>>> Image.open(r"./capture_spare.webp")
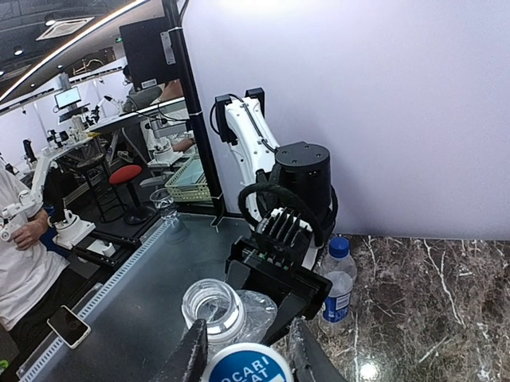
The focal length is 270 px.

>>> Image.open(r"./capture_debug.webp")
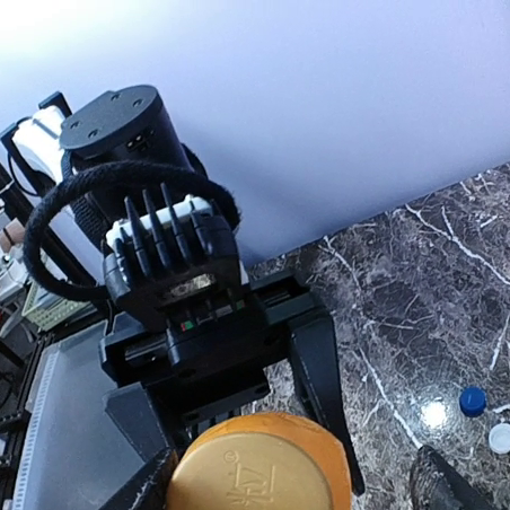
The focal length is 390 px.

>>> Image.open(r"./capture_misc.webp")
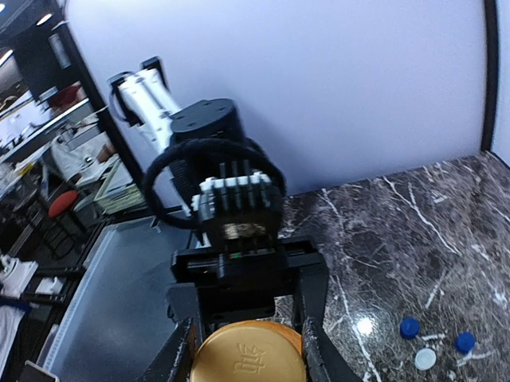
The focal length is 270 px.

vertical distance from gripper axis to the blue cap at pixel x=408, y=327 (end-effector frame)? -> A correction of 24.0 centimeters down.
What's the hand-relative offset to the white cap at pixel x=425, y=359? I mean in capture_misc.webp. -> 25.2 centimeters right, 24.8 centimeters down and 8.9 centimeters forward, relative to the hand.
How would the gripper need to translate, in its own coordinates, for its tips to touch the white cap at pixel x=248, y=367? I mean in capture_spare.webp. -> Travel 0.0 centimeters left, 0.0 centimeters down and 1.6 centimeters back.
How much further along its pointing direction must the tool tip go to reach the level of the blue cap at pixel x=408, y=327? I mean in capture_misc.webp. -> 14.7 centimeters.
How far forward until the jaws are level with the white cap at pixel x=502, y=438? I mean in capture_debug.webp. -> Estimated 17.1 centimeters.
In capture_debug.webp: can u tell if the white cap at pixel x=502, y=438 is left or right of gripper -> The answer is right.
